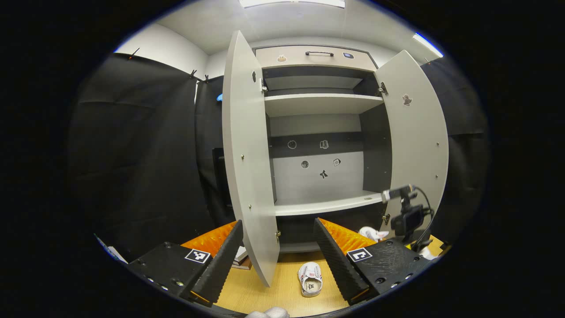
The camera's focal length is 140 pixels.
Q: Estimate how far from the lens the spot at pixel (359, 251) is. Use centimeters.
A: 6.5 cm
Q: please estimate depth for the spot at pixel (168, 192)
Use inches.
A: 24.7 in
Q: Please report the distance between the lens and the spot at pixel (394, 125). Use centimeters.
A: 36.5 cm
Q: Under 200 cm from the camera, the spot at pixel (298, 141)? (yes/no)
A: yes
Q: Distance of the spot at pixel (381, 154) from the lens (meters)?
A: 0.488 m
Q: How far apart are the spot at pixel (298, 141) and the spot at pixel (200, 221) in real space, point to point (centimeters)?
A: 90.5 cm
